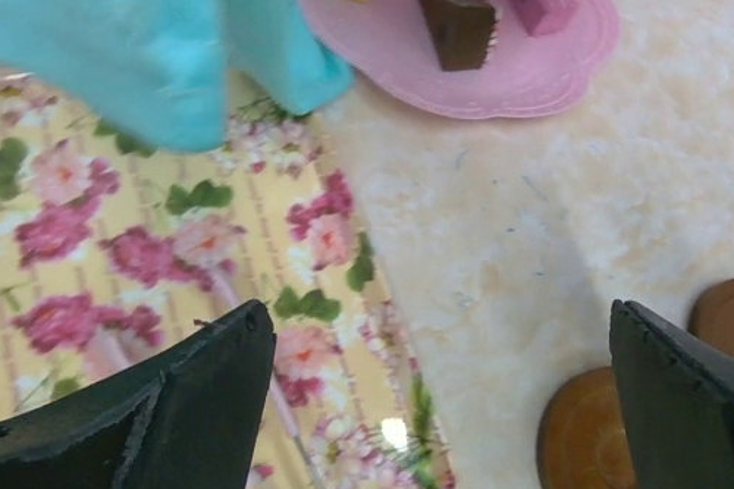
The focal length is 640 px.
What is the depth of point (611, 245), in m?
0.44
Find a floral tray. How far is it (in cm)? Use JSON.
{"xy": [78, 231], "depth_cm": 33.1}
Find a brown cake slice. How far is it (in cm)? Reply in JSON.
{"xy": [463, 18], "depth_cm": 41.6}
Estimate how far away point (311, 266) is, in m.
0.36
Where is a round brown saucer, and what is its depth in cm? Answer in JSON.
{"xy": [587, 477], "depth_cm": 36.5}
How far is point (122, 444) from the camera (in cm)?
8.0
